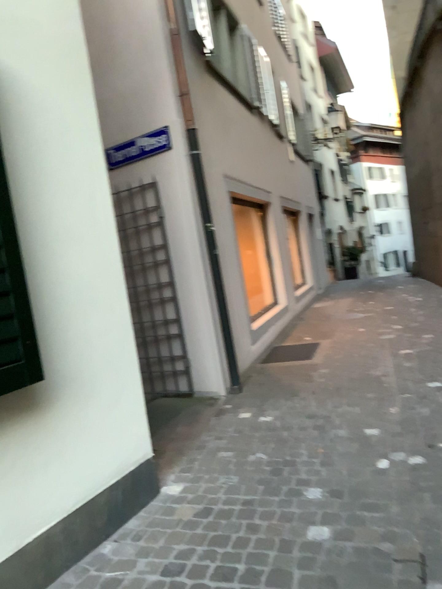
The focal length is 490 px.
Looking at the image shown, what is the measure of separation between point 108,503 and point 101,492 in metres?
0.08

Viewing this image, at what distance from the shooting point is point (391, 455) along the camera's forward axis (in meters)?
2.98

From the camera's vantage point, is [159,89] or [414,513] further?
[159,89]

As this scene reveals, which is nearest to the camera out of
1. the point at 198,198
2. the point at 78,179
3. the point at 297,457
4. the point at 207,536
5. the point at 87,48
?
the point at 207,536

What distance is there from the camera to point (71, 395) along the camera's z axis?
2.36 m

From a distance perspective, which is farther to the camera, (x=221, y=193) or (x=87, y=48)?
(x=221, y=193)

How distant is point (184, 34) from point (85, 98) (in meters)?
2.36

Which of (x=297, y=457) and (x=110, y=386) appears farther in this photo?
(x=297, y=457)

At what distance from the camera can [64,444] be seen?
2.29 metres

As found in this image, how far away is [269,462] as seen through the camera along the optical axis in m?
3.08

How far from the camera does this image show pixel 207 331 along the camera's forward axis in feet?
15.2

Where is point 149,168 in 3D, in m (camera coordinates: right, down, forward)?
(-0.69, -1.18, 4.83)

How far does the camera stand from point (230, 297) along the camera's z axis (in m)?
4.81

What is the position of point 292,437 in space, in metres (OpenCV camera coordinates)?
(0.50, 1.04, 3.43)

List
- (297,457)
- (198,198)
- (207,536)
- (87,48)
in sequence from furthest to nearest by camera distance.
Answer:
(198,198)
(297,457)
(87,48)
(207,536)

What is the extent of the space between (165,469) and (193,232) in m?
2.17

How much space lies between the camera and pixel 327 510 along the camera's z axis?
2.47 meters

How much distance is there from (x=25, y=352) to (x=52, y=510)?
2.46 ft

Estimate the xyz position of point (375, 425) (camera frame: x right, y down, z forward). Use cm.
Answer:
(108, 96, 344)

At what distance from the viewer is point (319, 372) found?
4.91 metres

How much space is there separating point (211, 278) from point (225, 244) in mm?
394

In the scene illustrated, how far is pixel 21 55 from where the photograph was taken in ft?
7.52

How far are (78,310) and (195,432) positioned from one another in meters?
1.76
